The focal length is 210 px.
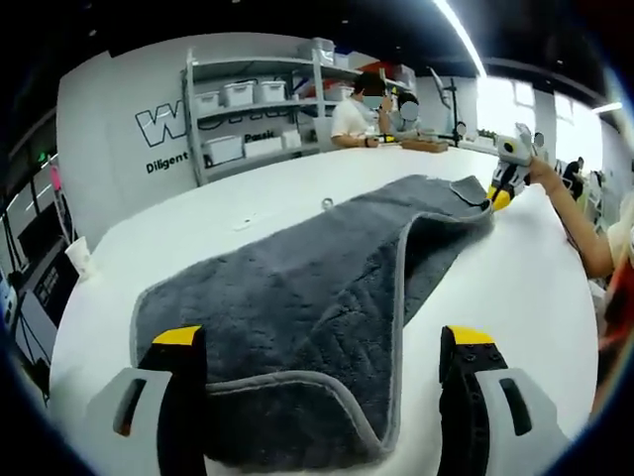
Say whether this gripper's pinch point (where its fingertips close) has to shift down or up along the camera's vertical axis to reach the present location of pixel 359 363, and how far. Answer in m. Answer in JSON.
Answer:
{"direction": "down", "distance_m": 0.036}

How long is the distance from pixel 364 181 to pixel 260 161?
7.490 ft

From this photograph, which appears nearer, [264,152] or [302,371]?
[302,371]

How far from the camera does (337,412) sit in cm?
9.3

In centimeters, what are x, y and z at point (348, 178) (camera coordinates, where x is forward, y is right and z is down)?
(56.5, 7.5, -16.3)

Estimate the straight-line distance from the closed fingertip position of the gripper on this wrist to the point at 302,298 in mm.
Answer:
67

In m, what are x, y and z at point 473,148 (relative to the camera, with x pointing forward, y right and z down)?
(2.042, 1.989, -1.173)

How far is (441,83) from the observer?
1327 mm

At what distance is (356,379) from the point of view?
0.379ft

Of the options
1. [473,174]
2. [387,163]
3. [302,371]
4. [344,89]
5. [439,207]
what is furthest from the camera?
[344,89]

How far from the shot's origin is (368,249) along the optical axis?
0.250 m

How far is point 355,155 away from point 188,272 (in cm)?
95.6

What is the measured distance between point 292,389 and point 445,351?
0.305 feet

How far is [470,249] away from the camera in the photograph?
0.225m

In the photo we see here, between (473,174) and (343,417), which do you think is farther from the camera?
(473,174)

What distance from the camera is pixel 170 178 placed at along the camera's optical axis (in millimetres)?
1881

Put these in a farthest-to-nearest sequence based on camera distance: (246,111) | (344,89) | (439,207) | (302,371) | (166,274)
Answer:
1. (344,89)
2. (246,111)
3. (439,207)
4. (166,274)
5. (302,371)

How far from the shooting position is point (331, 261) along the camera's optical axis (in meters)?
0.238

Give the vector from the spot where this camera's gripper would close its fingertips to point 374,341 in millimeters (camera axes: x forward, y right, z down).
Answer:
(13, 42, 25)

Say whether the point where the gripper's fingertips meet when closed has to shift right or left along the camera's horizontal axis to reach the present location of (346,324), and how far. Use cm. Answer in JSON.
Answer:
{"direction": "right", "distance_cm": 2.1}

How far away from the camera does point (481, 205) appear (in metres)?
0.326

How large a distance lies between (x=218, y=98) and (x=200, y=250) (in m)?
2.152

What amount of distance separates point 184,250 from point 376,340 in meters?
0.322

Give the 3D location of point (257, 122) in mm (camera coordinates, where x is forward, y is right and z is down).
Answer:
(2373, -840, -1509)

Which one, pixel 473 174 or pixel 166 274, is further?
pixel 473 174

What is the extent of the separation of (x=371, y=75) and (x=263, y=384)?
5.713 ft

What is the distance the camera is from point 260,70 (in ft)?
6.345
